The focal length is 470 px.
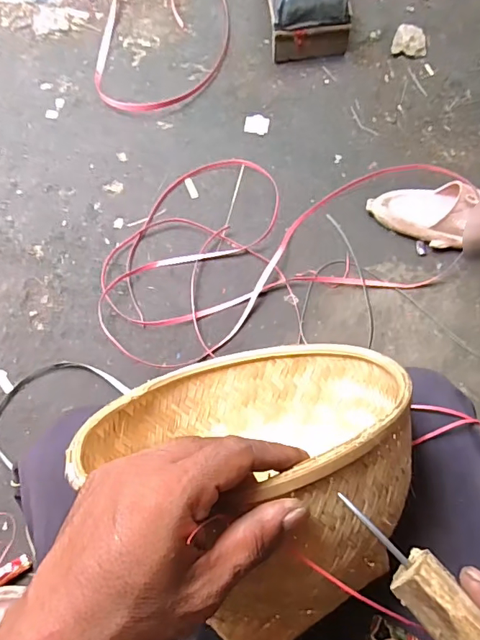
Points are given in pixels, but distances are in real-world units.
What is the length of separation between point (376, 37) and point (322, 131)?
290 mm

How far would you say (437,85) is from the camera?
3.733 ft

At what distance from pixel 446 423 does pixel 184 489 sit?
0.911ft

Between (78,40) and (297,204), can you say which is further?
(78,40)

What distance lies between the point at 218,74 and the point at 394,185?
1.622 ft

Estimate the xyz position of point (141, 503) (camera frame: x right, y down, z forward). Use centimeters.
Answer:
(-4.4, 8.2, 20.4)

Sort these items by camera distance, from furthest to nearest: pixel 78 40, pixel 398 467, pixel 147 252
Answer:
pixel 78 40 > pixel 147 252 > pixel 398 467

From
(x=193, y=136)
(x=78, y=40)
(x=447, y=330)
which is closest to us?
(x=447, y=330)

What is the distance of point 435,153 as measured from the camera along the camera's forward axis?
1.071 m

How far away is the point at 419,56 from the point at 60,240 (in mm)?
907

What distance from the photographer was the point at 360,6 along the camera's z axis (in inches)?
47.57

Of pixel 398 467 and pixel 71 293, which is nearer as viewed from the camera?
pixel 398 467

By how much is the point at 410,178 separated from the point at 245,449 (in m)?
0.930

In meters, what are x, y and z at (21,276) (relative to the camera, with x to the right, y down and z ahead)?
(-0.458, -0.084, 1.033)

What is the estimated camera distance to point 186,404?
49.4cm

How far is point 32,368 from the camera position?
3.083ft

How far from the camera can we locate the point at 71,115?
1.174 meters

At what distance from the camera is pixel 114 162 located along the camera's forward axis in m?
1.112

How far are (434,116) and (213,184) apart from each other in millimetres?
520

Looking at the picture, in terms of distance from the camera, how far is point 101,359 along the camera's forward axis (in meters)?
0.929

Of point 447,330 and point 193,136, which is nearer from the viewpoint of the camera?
point 447,330

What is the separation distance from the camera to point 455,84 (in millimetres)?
1131

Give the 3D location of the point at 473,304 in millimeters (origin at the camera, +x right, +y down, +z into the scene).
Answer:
(460, -26, 933)
